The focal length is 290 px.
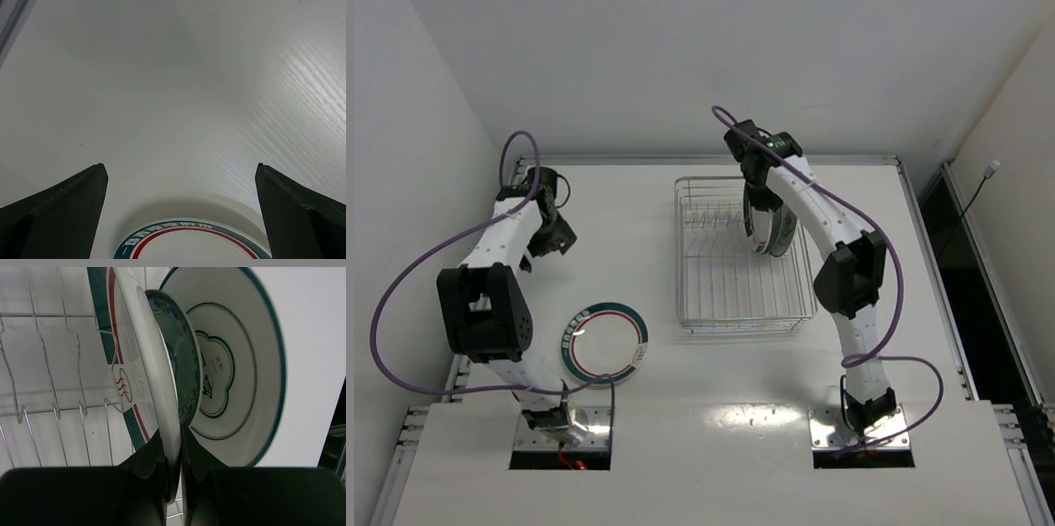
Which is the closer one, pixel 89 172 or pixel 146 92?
pixel 89 172

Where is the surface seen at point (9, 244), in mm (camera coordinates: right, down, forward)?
(-41, 29, 74)

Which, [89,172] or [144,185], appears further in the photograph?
[144,185]

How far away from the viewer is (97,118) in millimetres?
280

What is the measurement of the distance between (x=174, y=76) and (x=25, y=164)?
0.656 ft

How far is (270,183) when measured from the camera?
0.122 m

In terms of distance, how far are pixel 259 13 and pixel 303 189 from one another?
157mm

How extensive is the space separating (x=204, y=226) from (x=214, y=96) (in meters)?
0.131

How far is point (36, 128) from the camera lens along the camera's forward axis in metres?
0.302

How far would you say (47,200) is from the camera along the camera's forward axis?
9.8 cm

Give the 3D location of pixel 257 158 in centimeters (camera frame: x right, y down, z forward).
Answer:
(7.7, 2.6, 25.6)

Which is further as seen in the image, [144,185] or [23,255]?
[144,185]

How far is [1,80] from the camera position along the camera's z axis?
0.290 meters

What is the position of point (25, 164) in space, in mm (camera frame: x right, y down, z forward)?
(-161, 39, 325)

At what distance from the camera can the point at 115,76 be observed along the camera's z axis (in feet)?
0.850

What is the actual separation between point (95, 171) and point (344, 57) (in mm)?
195

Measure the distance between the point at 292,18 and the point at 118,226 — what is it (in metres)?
0.272

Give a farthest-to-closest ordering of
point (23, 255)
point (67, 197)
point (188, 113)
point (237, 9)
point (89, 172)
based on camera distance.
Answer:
point (188, 113), point (237, 9), point (89, 172), point (67, 197), point (23, 255)

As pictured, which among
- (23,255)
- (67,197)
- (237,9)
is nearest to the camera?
(23,255)

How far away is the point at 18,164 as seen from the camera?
32.7 centimetres

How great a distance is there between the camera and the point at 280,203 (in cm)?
10.8

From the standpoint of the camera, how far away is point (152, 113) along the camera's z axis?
0.264 m

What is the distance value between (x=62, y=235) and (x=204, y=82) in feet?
0.564
